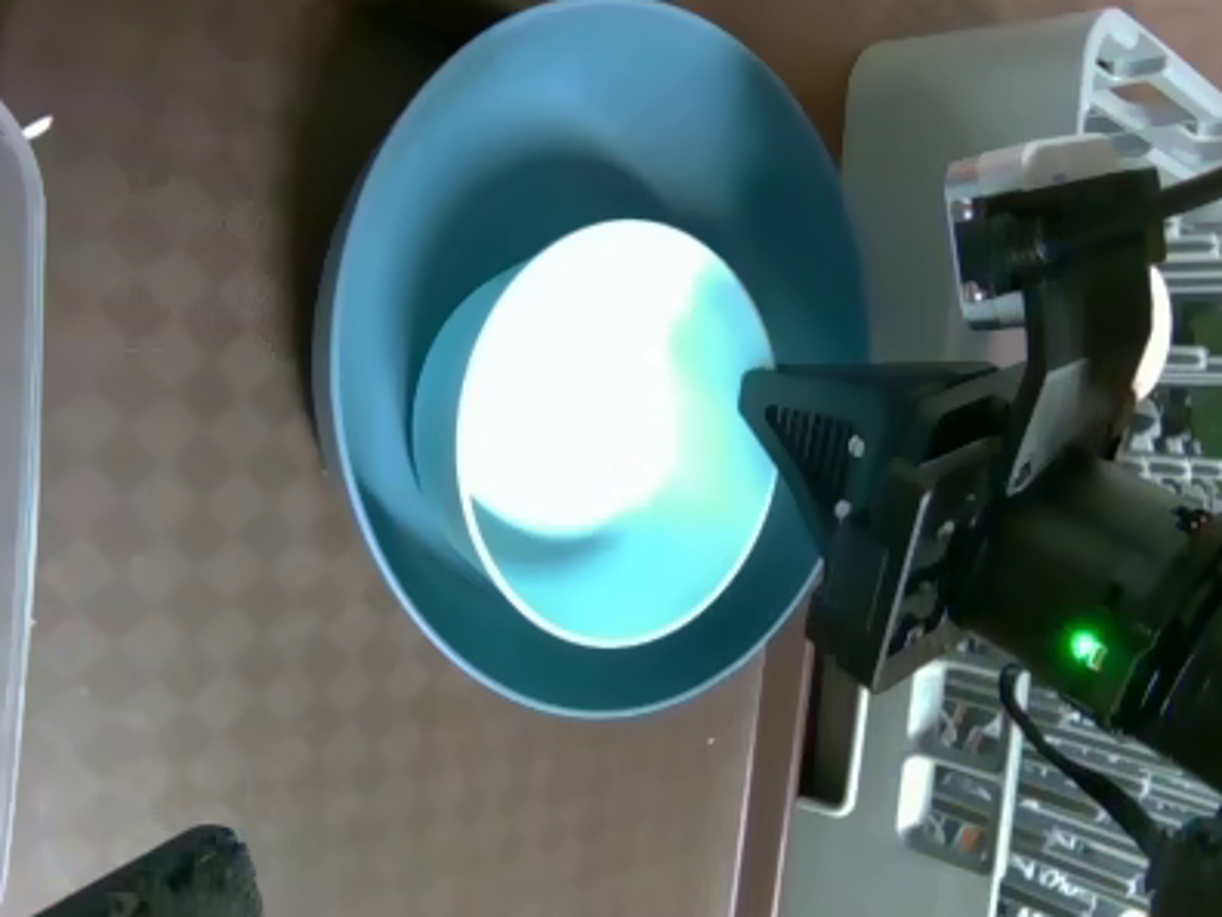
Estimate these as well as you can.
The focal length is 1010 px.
(1) Hey, how wide's the cup at (584,452)?
Solution: Width-wise, the cup at (584,452) comes in at 120 mm.
